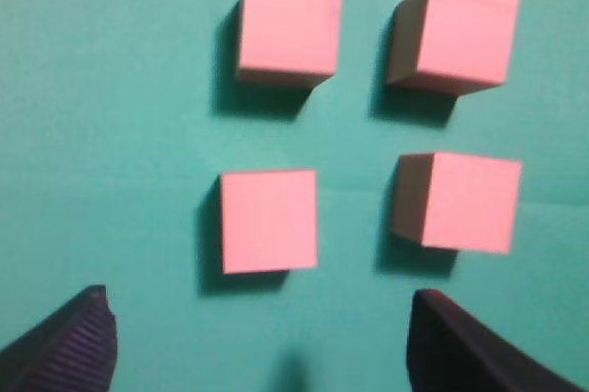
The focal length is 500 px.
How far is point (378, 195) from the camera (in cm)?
19.1
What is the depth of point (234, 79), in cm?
18.2
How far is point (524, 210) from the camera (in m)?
0.199
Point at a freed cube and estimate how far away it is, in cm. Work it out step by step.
Pixel: (454, 26)
Edge pixels: (394, 27), (511, 46)
Span in the image = √((511 − 394)² + (46 − 27)²) = 119 px
Physical span ≈ 3.9 cm
Distance from the camera = focal length × physical span ÷ span in the image = 500 × 3.9 ÷ 119 = 16.4 cm
